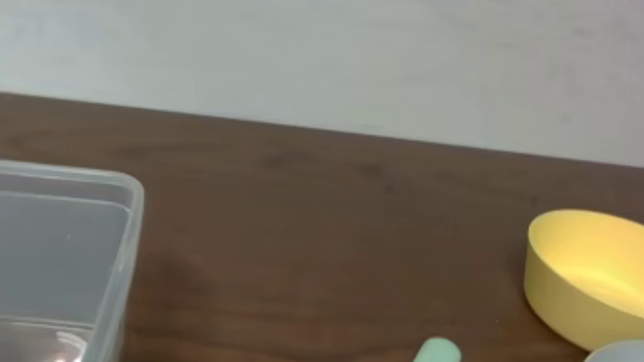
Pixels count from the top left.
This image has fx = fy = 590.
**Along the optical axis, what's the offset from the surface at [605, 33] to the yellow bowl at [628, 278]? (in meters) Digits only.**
-0.155

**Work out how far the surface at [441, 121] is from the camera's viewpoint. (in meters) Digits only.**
0.632

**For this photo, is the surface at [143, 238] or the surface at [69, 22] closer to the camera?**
surface at [143, 238]

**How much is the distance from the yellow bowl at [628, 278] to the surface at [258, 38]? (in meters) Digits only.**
0.369

